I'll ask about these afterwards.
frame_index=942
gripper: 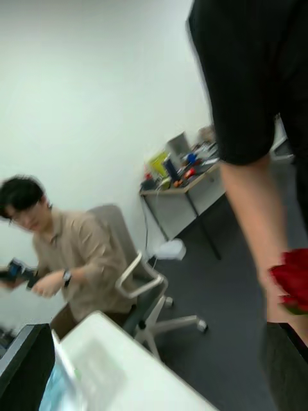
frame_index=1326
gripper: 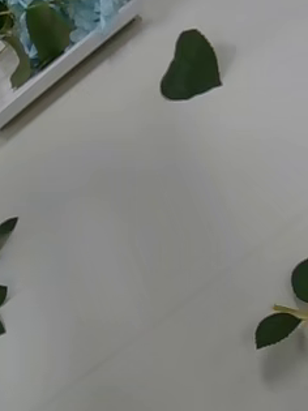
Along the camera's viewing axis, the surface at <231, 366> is 0.41 m out.
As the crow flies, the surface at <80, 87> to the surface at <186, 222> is 0.38 m.
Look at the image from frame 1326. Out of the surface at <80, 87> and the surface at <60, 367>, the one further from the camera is the surface at <80, 87>.
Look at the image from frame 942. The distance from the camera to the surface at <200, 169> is 2.11 m.
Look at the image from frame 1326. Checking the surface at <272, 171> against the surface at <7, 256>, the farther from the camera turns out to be the surface at <7, 256>.
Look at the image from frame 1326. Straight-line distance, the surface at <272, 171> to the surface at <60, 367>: 0.28 m.
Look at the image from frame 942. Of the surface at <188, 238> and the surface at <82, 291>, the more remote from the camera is the surface at <188, 238>.
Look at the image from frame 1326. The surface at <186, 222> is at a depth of 0.53 m.
